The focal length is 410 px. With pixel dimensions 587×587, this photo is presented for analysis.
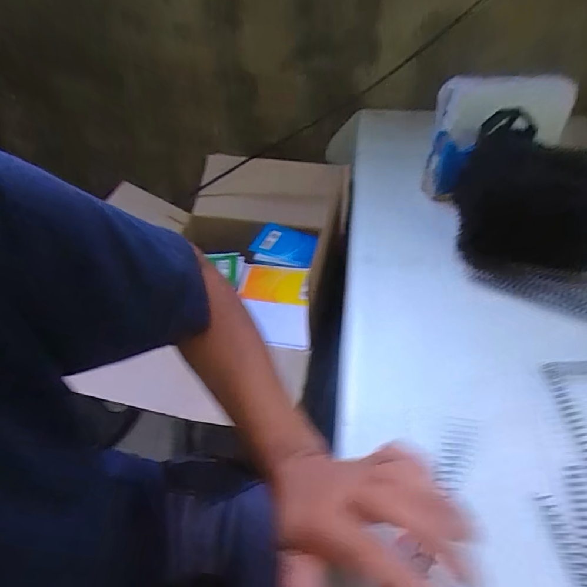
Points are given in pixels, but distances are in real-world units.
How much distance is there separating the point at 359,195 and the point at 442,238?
198mm

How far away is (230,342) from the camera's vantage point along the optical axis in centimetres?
34.7

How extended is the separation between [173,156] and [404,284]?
83.2 centimetres

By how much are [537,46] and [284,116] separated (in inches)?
21.72

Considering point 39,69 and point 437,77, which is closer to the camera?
point 437,77

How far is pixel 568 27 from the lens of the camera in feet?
2.714

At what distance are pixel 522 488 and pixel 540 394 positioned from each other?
98 millimetres

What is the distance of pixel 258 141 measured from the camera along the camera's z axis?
1067 millimetres

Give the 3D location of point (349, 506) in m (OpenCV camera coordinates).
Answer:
(0.031, 0.119, 0.229)

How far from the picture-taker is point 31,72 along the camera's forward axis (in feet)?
3.471

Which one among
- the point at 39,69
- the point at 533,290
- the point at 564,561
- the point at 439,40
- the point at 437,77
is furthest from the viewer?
the point at 39,69

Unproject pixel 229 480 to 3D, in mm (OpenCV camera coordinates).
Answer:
(-71, 206, 452)

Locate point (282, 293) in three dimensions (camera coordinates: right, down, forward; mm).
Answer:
(-17, 0, 658)

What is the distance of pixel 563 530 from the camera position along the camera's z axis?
30.6 centimetres

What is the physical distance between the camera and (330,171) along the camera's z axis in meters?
0.763

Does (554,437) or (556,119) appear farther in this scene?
(556,119)

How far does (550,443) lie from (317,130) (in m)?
0.852

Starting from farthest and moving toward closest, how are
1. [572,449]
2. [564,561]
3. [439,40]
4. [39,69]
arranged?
[39,69]
[439,40]
[572,449]
[564,561]

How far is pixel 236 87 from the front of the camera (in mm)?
986

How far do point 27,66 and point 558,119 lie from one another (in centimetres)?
120.2

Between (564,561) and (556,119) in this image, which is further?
(556,119)

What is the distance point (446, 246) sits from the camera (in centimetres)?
52.8

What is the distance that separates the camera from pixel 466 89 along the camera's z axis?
0.642 metres
